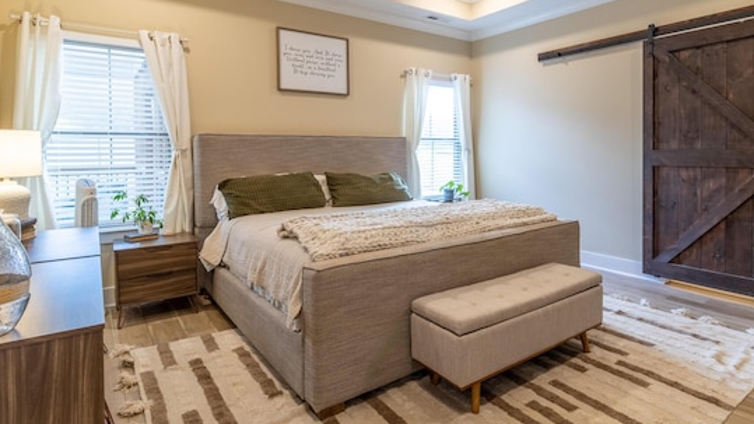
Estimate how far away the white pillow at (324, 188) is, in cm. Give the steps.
Edge pixels: (319, 173), (327, 206)
True span ~ 31.8 cm
Span in the image = sqrt((327 - 319)**2 + (206 - 173)**2) = 34 px
Focal length ~ 440 px
Distance from the camera = focal length * true span / span in the image = 440 * 31.8 / 34 = 411.5 cm
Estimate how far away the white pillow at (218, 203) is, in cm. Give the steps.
Edge pixels: (215, 188), (228, 220)
True span ~ 28.6 cm
Span in the image = sqrt((228 - 215)**2 + (220 - 188)**2) = 35 px
Distance from the camera = focal length * true span / span in the image = 440 * 28.6 / 35 = 359.5 cm
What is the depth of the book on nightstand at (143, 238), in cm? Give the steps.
Edge pixels: (123, 239), (159, 236)
True span ~ 28.3 cm
Span in the image = sqrt((159 - 123)**2 + (239 - 236)**2) = 36 px
Distance from the camera = focal length * true span / span in the image = 440 * 28.3 / 36 = 345.9 cm
